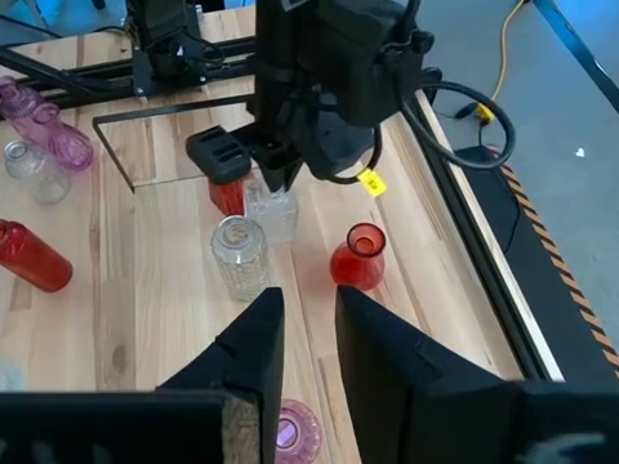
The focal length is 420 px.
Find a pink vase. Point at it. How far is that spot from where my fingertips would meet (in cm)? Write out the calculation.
Where the fingertips would meet: pixel (310, 303), depth: about 10.9 cm
Pink vase: pixel (68, 146), depth: about 61.7 cm
Forward = object depth - fingertip depth = 61.7 - 10.9 = 50.8 cm
Right of the fingertips: about -30.7 cm
Down from the fingertips: about -14.5 cm
Distance = sqrt(forward^2 + right^2 + down^2) = sqrt(50.8^2 + (-30.7)^2 + (-14.5)^2) = 61.1 cm
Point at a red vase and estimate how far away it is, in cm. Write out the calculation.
Pixel: (357, 259)
Edge pixels: (337, 250), (384, 261)
Size in pixels = sqrt((384 - 337)^2 + (261 - 250)^2) = 48 px
Actual size: about 5.7 cm
Depth = focal length * actual size / size in pixels = 420 * 5.7 / 48 = 49.9 cm
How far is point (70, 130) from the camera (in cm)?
61.6
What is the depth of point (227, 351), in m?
0.070
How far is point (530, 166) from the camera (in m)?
1.633
